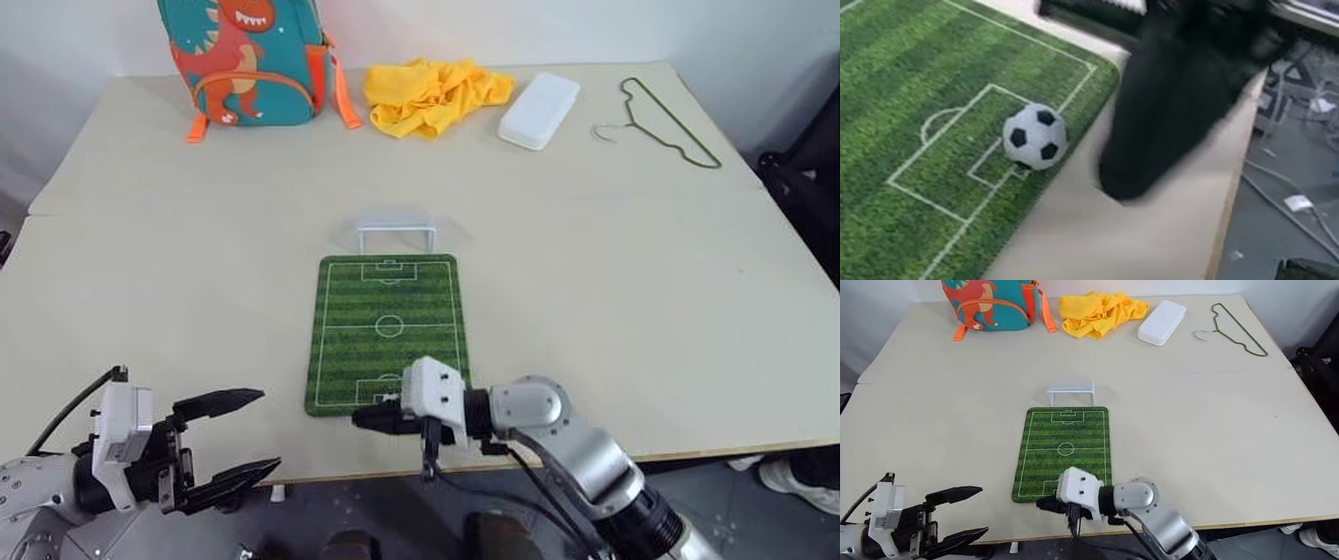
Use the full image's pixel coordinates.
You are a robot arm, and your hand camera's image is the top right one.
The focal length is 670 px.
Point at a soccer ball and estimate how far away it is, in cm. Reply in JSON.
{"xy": [1034, 138], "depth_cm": 22.2}
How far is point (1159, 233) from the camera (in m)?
0.227
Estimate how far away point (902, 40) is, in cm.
27.6
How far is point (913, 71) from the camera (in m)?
0.261
